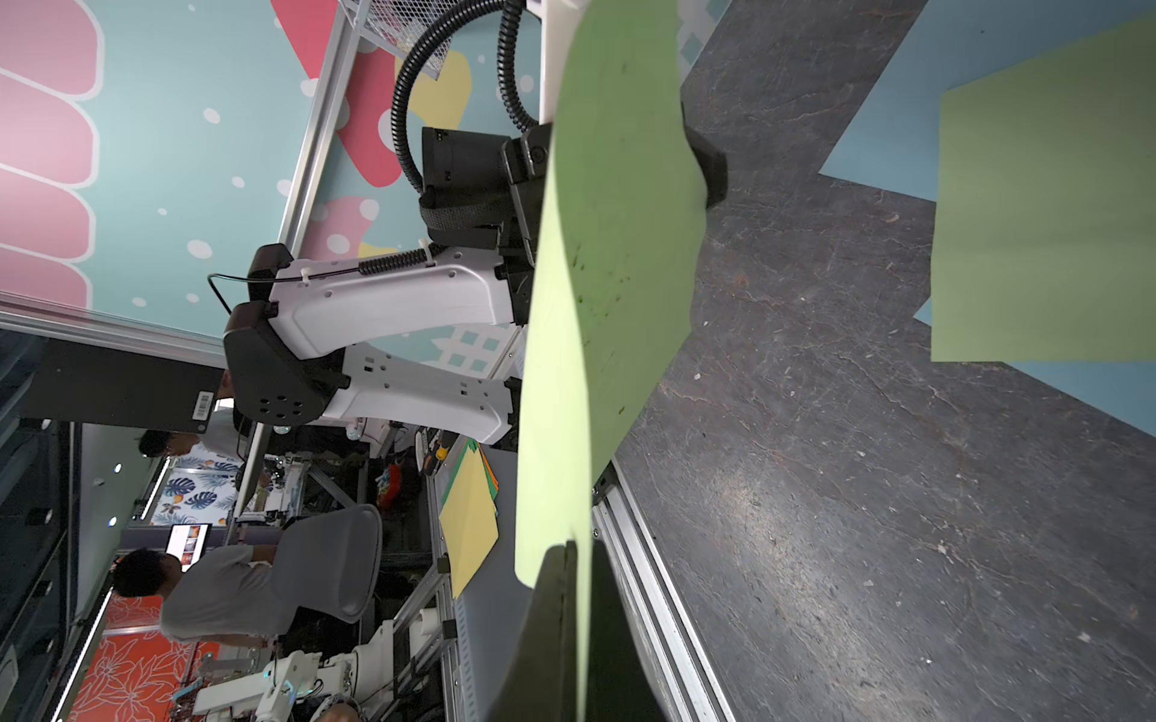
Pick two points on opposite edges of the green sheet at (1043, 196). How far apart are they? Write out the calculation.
Physical span ≈ 21.1 cm
Edges: (1043, 55), (1043, 360)
Apparent span = 360 - 55 = 305 px
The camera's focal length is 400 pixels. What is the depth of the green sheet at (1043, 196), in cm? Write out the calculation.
Distance from the camera = focal length × physical span / apparent span = 400 × 21.1 / 305 = 27.7 cm
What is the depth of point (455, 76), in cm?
55.7
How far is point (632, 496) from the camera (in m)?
0.504
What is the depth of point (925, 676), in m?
0.270
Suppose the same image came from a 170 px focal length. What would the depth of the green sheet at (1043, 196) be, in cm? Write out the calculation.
Distance from the camera = focal length × physical span / apparent span = 170 × 21.1 / 305 = 11.8 cm
